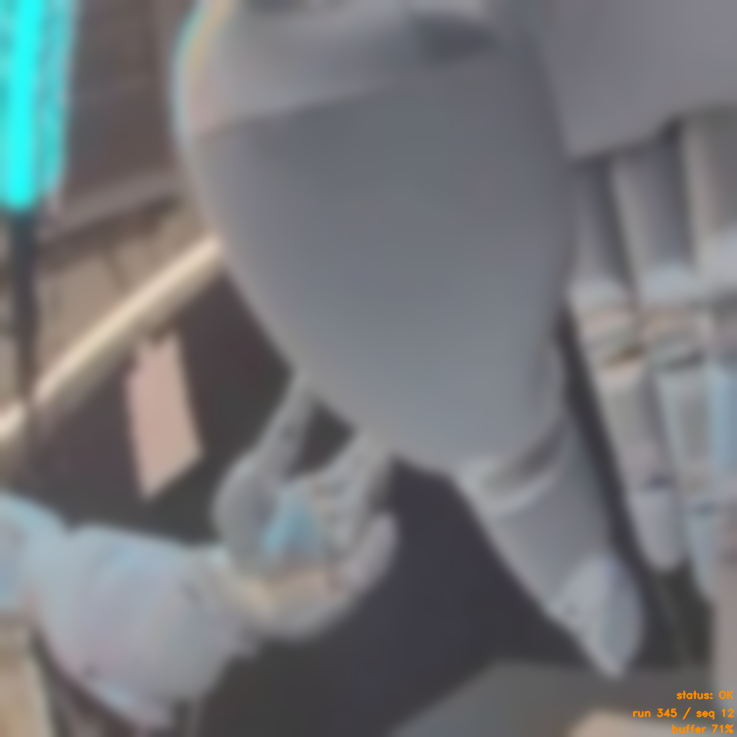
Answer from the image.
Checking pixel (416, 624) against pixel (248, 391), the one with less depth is pixel (416, 624).
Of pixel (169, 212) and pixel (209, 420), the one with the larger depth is pixel (169, 212).
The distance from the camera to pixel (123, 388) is 139 centimeters.
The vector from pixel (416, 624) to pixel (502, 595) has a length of 19 centimeters.
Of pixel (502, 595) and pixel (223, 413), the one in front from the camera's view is pixel (502, 595).
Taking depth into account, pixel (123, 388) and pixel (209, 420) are 34 centimeters apart.
